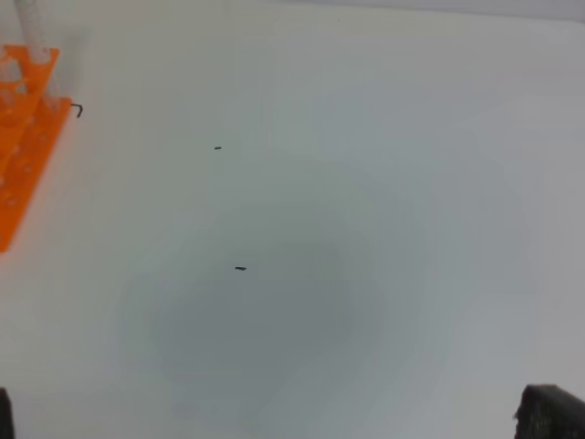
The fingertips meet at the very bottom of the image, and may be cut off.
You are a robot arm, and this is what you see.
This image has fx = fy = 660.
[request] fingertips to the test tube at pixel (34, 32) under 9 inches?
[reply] no
